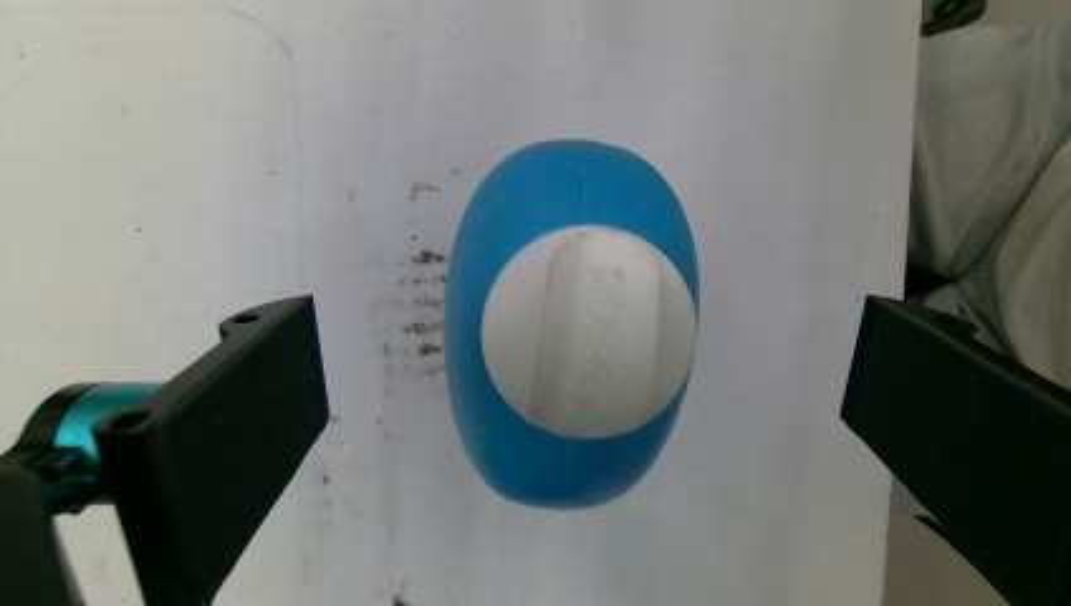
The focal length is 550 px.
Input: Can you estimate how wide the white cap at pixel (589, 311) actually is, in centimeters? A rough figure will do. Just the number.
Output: 3
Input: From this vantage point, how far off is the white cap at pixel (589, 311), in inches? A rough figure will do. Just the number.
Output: 3
